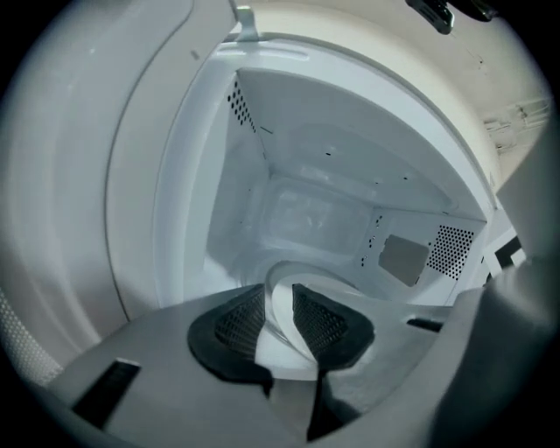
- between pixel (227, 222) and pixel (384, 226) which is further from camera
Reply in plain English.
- Of pixel (227, 222) and pixel (384, 226), the more remote from the camera is pixel (384, 226).
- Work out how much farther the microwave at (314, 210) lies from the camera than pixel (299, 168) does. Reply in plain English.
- The microwave at (314, 210) sits deeper in the scene than pixel (299, 168), by 8.0 cm.
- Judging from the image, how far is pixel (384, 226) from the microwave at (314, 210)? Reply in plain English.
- From pixel (384, 226) to the microwave at (314, 210) it is 17.1 cm.
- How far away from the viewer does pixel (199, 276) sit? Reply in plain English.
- The distance from the camera to pixel (199, 276) comes out to 8.0 cm.
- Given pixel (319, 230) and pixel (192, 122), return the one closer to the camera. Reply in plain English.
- Comparing pixel (319, 230) with pixel (192, 122), the nearer to the camera is pixel (192, 122).
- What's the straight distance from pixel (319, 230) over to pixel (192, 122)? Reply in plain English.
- Between pixel (319, 230) and pixel (192, 122), the distance is 32.1 cm.
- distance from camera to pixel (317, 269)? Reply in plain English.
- Pixel (317, 269) has a depth from the camera of 26.1 cm.
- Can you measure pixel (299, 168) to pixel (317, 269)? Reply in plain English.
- The 3D distance between pixel (299, 168) and pixel (317, 269) comes to 20.6 cm.
